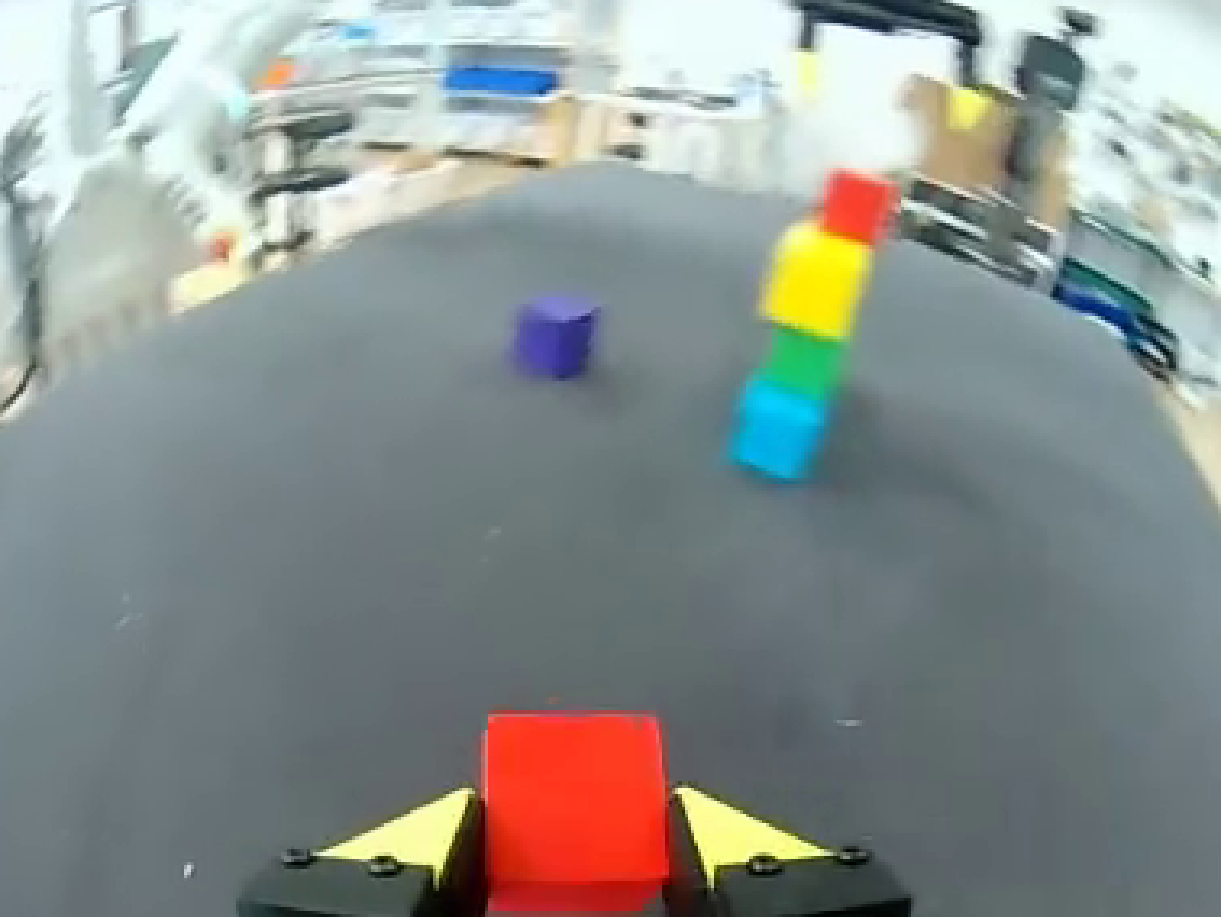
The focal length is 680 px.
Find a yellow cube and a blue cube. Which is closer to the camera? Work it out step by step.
Yellow cube: pixel (818, 269), depth ≈ 23.1 cm
Blue cube: pixel (776, 443), depth ≈ 26.6 cm
Depths: 23.1 < 26.6
Closer to the camera: yellow cube
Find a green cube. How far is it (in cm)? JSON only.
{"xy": [805, 366], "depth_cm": 25.6}
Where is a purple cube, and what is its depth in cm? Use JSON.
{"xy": [553, 330], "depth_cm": 29.6}
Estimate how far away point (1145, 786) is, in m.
0.172
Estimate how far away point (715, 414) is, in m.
0.307
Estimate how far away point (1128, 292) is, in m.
2.998
